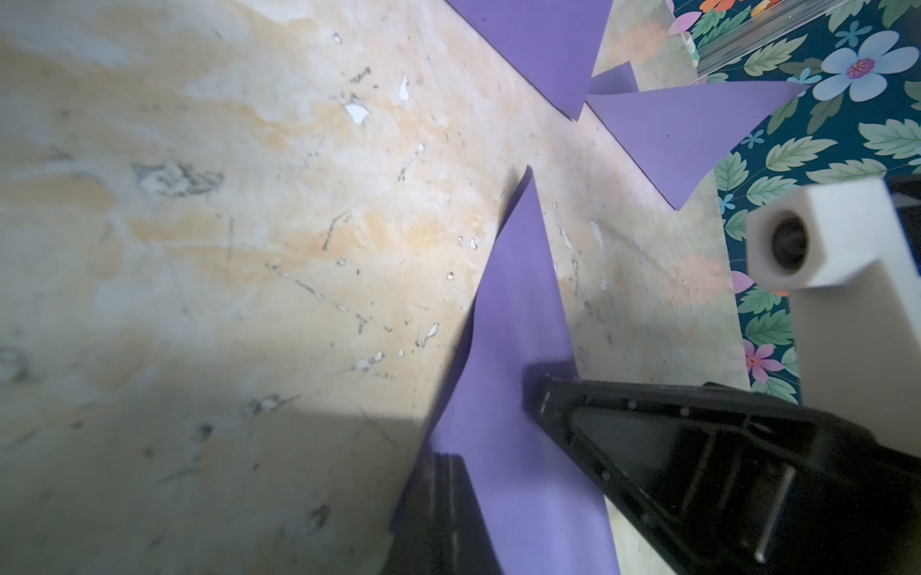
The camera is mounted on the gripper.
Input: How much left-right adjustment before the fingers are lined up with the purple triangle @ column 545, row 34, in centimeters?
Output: 4.9 centimeters right
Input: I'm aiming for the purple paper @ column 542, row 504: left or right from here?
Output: right
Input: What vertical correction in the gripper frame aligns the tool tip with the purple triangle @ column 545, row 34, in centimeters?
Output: 12.2 centimeters up
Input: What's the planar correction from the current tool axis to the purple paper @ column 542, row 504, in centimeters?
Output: 3.3 centimeters right; 2.6 centimeters down
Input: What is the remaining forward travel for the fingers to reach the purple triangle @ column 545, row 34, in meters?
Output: 0.136 meters
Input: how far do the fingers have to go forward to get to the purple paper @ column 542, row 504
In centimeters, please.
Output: 0.6 centimeters
